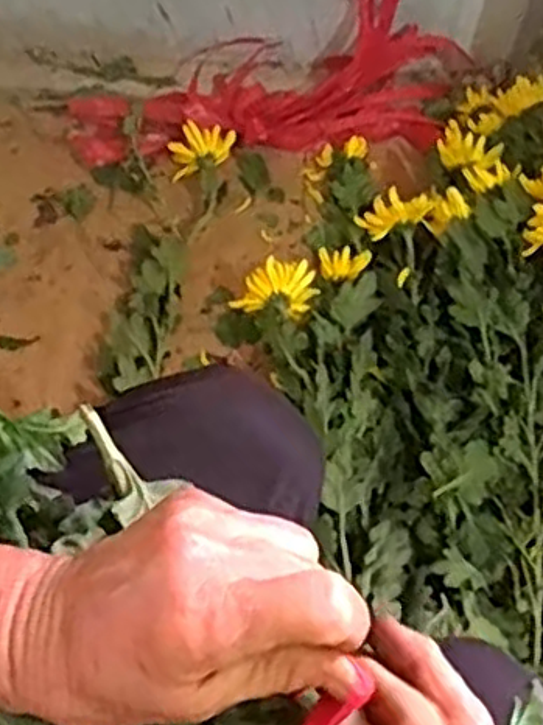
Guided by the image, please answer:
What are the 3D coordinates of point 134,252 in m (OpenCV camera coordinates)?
(-0.144, -0.116, 0.936)

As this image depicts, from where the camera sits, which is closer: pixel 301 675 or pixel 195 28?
pixel 301 675

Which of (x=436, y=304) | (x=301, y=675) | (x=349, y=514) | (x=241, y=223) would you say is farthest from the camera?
(x=241, y=223)

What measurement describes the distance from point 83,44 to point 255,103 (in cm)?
21.0

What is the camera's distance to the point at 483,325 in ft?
2.727

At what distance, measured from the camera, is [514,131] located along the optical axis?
93.7 cm

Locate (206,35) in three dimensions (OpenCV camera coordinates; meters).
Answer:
(-0.074, -0.370, 0.995)

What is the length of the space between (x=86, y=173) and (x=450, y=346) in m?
0.440

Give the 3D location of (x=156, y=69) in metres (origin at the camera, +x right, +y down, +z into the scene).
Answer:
(-0.134, -0.342, 1.029)

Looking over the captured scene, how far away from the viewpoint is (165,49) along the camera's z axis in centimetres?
100.8

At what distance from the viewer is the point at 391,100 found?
100.2 centimetres

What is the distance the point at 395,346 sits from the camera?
2.758ft

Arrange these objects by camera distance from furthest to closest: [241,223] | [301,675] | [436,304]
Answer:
[241,223]
[436,304]
[301,675]

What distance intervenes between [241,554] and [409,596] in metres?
0.447

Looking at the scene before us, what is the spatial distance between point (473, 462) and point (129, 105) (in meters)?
0.528

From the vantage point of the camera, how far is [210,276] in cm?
91.9

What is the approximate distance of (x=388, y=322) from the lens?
0.850m

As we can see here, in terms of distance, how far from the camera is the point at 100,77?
1.020 m

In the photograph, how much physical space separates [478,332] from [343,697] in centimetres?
57.6

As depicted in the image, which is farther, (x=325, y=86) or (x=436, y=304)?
(x=325, y=86)

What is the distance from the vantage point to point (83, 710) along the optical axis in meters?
0.294

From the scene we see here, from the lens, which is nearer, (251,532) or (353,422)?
(251,532)

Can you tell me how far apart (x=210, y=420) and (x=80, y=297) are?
0.511 metres
